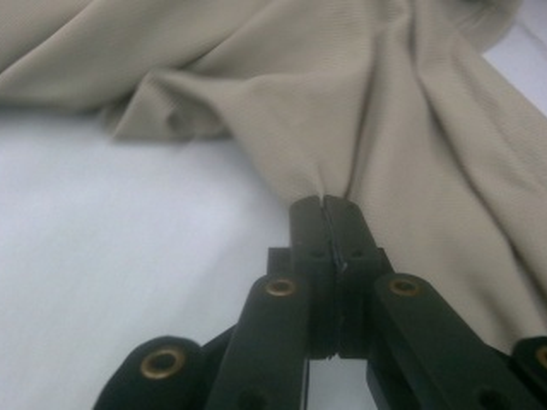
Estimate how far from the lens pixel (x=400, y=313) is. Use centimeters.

Estimated at 6.3 centimeters.

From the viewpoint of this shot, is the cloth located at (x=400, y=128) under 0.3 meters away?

Yes.

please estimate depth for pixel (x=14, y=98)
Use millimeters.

110 millimeters or so.

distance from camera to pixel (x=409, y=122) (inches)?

Roughly 5.2 inches.

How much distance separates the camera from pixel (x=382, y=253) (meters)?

Approximately 0.082 meters.

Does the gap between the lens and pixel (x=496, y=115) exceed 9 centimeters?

Yes.

